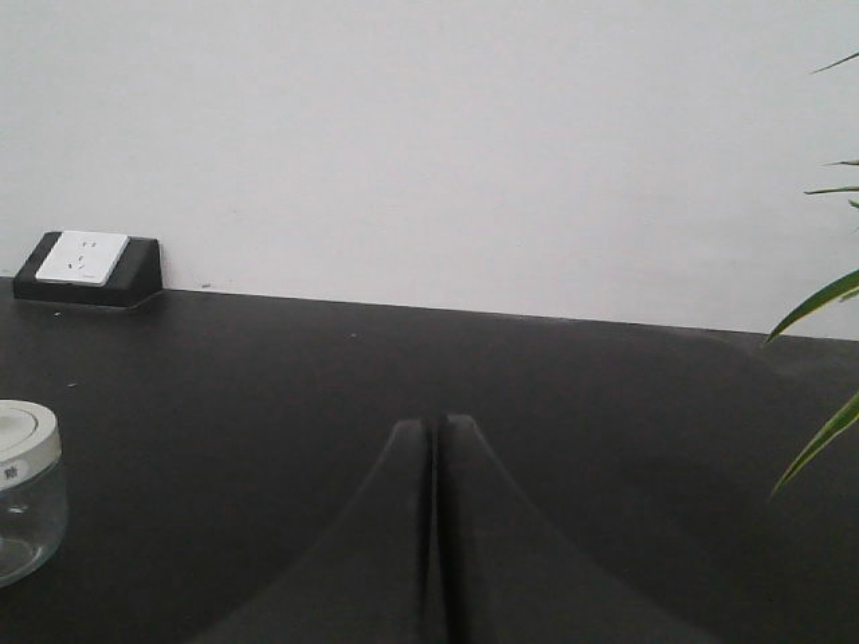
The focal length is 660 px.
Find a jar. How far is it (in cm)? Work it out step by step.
Location: (24, 491)
Endpoints: (34, 403), (34, 570)
Size in pixels = 570 − 403 = 167 px
Real size ≈ 9.3 cm
Depth = focal length × real size ÷ size in pixels = 660 × 9.3 ÷ 167 = 36.8 cm
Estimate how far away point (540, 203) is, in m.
0.84
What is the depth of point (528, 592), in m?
0.07
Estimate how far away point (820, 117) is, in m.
0.79
